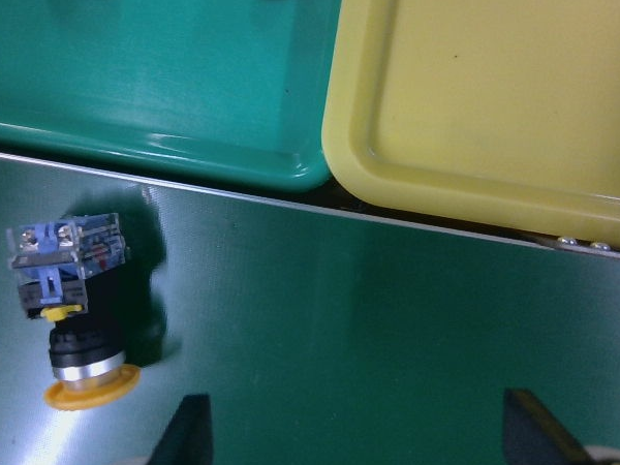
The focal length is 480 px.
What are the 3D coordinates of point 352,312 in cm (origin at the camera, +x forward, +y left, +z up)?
(21.3, -1.9, -3.5)

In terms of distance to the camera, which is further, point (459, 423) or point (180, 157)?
point (180, 157)

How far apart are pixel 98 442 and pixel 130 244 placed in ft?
0.319

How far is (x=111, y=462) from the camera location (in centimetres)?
23.0

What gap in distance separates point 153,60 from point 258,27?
0.063m

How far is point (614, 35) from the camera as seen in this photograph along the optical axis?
0.253 meters

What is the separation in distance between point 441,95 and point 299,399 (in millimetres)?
175

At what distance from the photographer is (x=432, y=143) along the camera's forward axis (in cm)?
26.6

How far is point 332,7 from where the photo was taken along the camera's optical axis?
261 millimetres

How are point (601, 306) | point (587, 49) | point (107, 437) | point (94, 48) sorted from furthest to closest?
1. point (94, 48)
2. point (587, 49)
3. point (107, 437)
4. point (601, 306)

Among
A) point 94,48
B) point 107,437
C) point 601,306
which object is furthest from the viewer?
point 94,48

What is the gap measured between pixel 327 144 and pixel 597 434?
0.601ft

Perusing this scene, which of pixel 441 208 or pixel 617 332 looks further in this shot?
pixel 441 208

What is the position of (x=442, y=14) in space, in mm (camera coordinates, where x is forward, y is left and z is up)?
(258, -72, 118)

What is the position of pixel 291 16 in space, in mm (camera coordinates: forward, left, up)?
(265, 10, 120)

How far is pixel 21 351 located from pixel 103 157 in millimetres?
104

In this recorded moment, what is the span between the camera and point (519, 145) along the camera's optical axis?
0.263 m

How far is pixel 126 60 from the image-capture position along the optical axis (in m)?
0.275

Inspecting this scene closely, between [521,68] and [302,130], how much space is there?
0.124 m

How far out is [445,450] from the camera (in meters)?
0.217

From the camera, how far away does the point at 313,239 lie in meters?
0.210

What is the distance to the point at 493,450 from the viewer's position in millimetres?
216

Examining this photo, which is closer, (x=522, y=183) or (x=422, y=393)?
(x=422, y=393)
